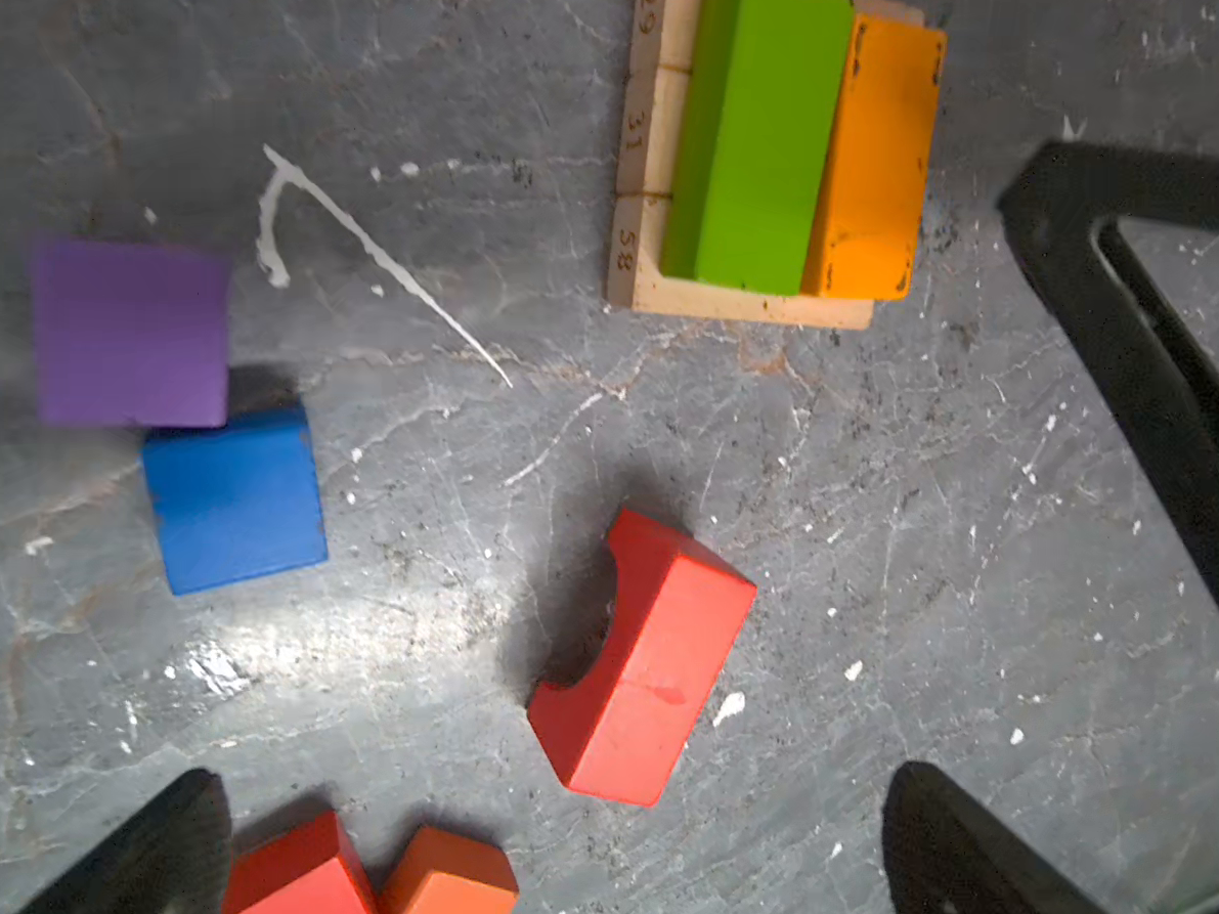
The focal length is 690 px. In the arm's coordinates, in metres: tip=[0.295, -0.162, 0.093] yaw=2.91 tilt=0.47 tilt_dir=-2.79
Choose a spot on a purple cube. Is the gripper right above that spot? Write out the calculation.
Purple cube: at (132, 334)
Going straight down, the gripper lands at: (418, 573)
Offset right in the picture ≈ -0.052 m
Offset up in the picture ≈ 0.059 m
Picture right, in the arm's axes = (cos(yaw), sin(yaw)) = (cos(2.91), sin(2.91)) = (-0.973, 0.230)
Picture up, in the arm's axes = (-sin(yaw), cos(yaw)) = (-0.230, -0.973)
Move = offset right × picture right + offset up × picture up = -0.052 × (-0.973, 0.230) + 0.059 × (-0.230, -0.973) = (0.037, -0.069) m
Goal = tip + move = (0.295, -0.162) + (0.037, -0.069) = (0.332, -0.231) m
Distance to move = √(0.037² + (-0.069)²) = 0.078 m
Lined up (within 0.02 m)? 0.078 ≥ 0.02, so no
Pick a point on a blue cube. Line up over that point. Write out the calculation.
Blue cube: at (236, 497)
Going straight down, the gripper lands at: (418, 573)
Offset right in the picture ≈ -0.038 m
Offset up in the picture ≈ 0.028 m
Picture right, in the arm's axes = (cos(yaw), sin(yaw)) = (cos(2.91), sin(2.91)) = (-0.973, 0.230)
Picture up, in the arm's axes = (-sin(yaw), cos(yaw)) = (-0.230, -0.973)
Move = offset right × picture right + offset up × picture up = -0.038 × (-0.973, 0.230) + 0.028 × (-0.230, -0.973) = (0.031, -0.036) m
Goal = tip + move = (0.295, -0.162) + (0.031, -0.036) = (0.326, -0.198) m
Distance to move = √(0.031² + (-0.036)²) = 0.048 m
Lined up before the move (within 0.02 m)? 0.048 ≥ 0.02, so no
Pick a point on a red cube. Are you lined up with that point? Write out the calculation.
Red cube: at (298, 907)
Going straight down, the gripper lands at: (418, 573)
Offset right in the picture ≈ -0.034 m
Offset up in the picture ≈ -0.066 m
Picture right, in the arm's axes = (cos(yaw), sin(yaw)) = (cos(2.91), sin(2.91)) = (-0.973, 0.230)
Picture up, in the arm's axes = (-sin(yaw), cos(yaw)) = (-0.230, -0.973)
Move = offset right × picture right + offset up × picture up = -0.034 × (-0.973, 0.230) + (-0.066) × (-0.230, -0.973) = (0.048, 0.056) m
Goal = tip + move = (0.295, -0.162) + (0.048, 0.056) = (0.343, -0.106) m
Distance to move = √(0.048² + 0.056²) = 0.074 m
Lined up (within 0.02 m)? 0.074 ≥ 0.02, so no
